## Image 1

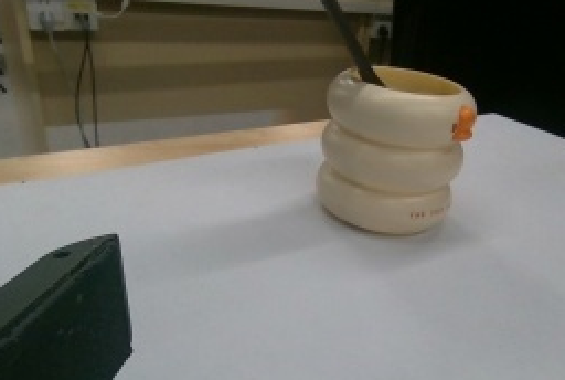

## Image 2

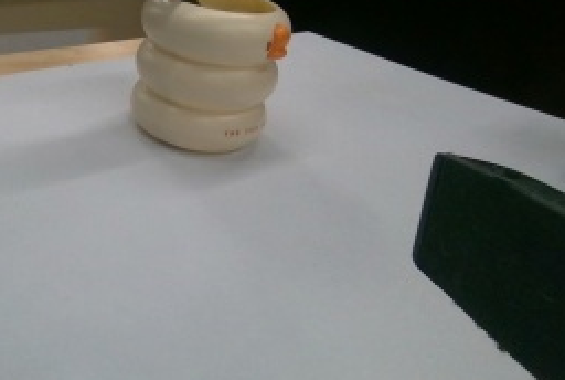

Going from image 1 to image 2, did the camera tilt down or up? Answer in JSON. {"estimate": "down"}
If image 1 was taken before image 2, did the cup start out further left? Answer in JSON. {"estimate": "no"}
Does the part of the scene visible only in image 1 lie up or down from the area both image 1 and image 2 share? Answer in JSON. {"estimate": "up"}
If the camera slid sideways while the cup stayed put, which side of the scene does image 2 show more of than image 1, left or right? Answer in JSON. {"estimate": "right"}
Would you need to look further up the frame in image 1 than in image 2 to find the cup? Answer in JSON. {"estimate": "no"}
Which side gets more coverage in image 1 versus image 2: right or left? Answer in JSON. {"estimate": "left"}
